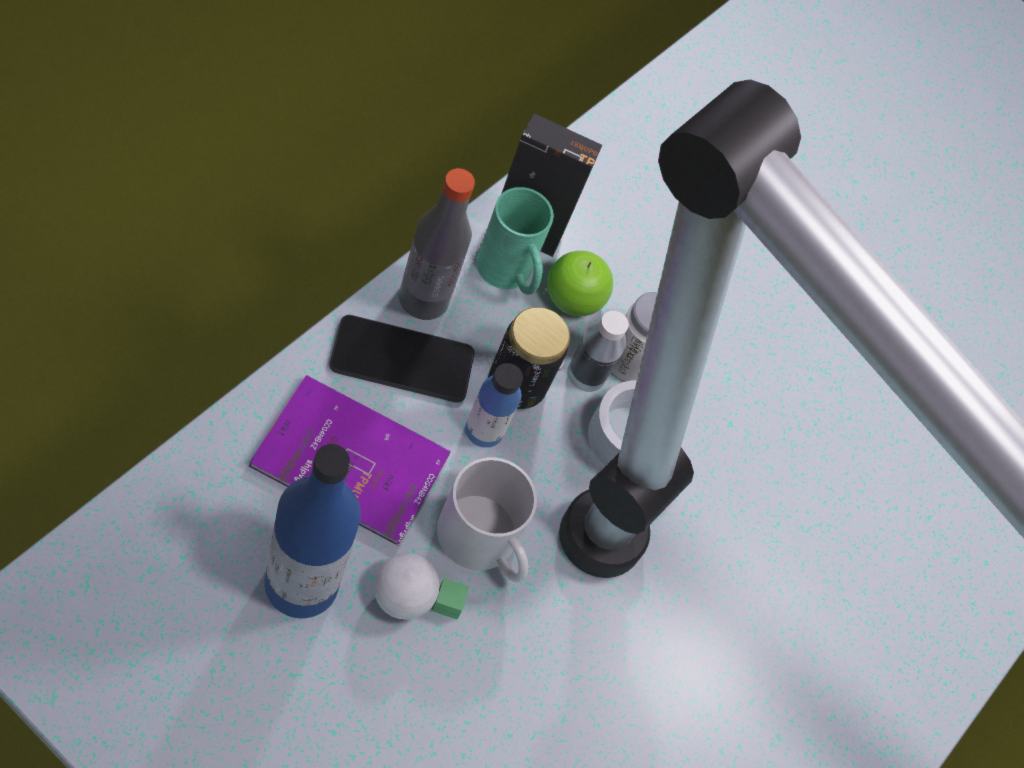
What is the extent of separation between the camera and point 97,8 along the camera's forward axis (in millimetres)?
2863

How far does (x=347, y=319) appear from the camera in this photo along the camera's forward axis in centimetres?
158.9

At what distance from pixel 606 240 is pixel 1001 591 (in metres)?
0.619

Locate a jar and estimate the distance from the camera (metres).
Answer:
[534, 351], 1.491 metres

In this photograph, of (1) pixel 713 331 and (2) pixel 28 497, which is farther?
(2) pixel 28 497

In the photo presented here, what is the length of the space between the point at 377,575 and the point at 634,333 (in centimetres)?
39.4

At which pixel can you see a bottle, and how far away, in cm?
[598,352], 154.9 cm

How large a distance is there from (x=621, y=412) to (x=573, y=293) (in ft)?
0.484

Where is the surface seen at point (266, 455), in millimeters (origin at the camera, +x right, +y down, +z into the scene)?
(-259, 76, 1487)

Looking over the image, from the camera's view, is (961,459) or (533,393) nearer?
(961,459)

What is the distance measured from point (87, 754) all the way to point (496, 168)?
1797mm

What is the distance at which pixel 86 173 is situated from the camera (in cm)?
267.5

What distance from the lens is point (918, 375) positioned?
1.005 metres

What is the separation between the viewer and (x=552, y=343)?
1501 mm

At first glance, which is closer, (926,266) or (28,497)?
(926,266)

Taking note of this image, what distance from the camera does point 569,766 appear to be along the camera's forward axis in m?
1.412

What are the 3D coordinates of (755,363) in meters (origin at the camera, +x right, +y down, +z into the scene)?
(0.293, -0.025, 1.691)

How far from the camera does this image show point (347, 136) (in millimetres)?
2847

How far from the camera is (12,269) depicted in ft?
8.357
